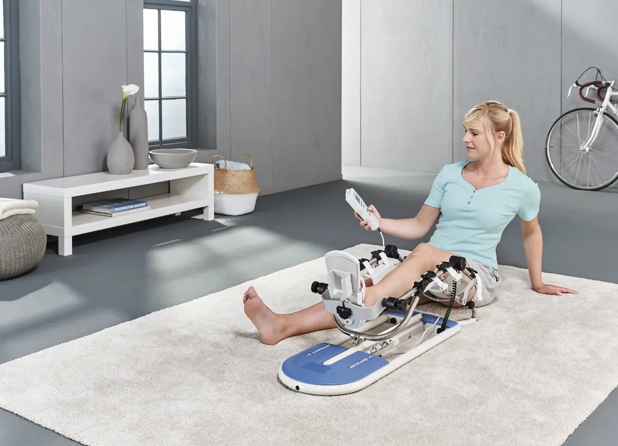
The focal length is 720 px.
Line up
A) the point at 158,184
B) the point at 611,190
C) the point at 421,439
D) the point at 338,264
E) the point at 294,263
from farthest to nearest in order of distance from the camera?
the point at 611,190 > the point at 158,184 > the point at 294,263 > the point at 338,264 > the point at 421,439

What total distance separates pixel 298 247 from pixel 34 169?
1754 mm

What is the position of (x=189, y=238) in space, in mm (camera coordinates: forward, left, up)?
(4738, 787, -105)

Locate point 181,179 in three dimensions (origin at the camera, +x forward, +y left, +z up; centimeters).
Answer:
(541, 97, 33)

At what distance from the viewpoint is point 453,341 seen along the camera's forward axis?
2838 mm

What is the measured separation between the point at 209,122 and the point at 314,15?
1.73 metres

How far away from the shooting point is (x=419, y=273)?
2.84 m

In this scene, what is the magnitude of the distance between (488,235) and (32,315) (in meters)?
2.04

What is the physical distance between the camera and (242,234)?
4.90m

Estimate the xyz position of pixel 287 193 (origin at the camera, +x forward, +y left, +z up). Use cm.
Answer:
(659, 20, 27)

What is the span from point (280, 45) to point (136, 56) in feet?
5.76

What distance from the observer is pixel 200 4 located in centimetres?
583

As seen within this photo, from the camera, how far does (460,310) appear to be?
10.5ft

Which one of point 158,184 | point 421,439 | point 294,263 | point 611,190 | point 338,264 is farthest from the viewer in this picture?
point 611,190

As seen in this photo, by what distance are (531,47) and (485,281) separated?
15.3 ft

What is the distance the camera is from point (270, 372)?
99.8 inches

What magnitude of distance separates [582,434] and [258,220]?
138 inches

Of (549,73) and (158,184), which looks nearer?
(158,184)

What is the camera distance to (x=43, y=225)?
4234 mm

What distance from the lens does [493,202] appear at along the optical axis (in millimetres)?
3037

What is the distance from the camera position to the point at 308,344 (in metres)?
2.80

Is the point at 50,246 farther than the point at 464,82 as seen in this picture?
No

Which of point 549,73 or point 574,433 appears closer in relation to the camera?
point 574,433
